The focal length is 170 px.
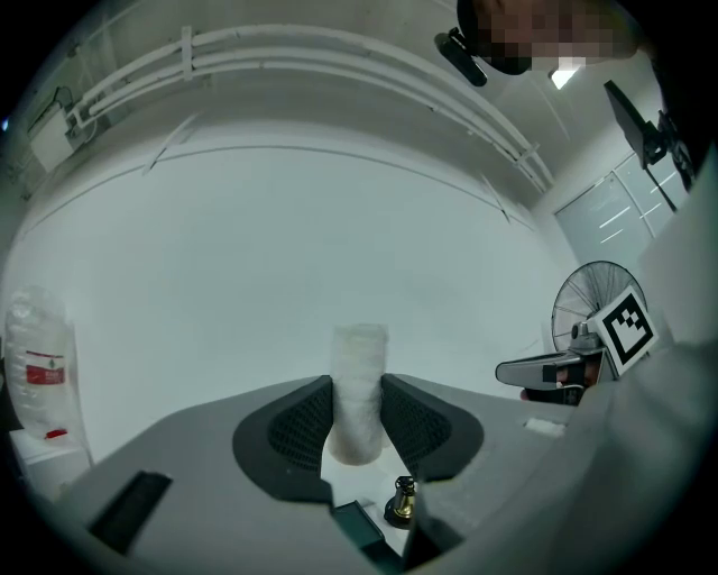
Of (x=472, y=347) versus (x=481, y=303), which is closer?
(x=472, y=347)

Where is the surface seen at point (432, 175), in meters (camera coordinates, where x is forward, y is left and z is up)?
(0.946, -0.483, 0.743)

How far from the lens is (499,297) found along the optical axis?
2.341ft

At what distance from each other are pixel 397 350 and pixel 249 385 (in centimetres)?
41.9

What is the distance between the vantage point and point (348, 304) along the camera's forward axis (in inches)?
19.53

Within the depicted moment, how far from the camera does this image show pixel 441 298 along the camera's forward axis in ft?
1.971

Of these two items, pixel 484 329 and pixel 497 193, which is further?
pixel 497 193

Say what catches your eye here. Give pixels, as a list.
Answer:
- box [362, 526]

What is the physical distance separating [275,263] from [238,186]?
0.404 m

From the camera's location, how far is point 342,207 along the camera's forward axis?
624 mm

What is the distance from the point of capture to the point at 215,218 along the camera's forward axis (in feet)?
1.529

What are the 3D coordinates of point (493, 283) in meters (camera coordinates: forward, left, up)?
(0.731, -0.680, 0.023)

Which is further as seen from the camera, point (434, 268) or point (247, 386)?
point (434, 268)

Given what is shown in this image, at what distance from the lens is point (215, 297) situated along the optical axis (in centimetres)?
39.5

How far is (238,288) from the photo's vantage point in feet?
1.388

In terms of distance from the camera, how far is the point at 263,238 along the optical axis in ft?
1.617

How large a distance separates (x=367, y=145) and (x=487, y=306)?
1.145 m

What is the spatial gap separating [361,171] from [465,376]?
1002 mm
